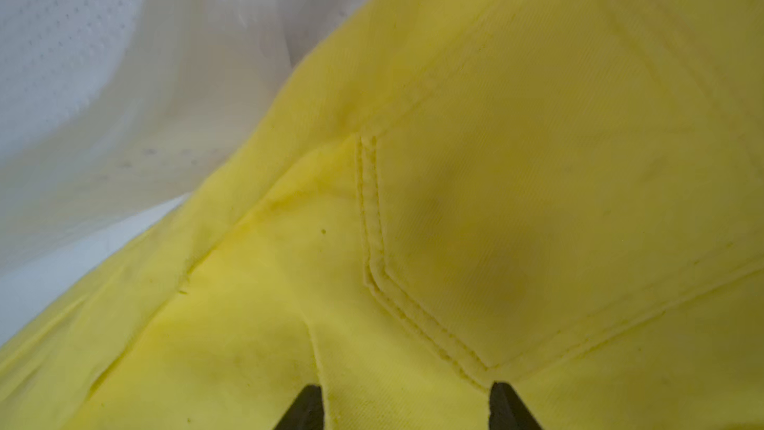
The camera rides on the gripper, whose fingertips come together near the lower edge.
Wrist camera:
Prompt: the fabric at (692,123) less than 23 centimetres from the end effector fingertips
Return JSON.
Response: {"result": true}

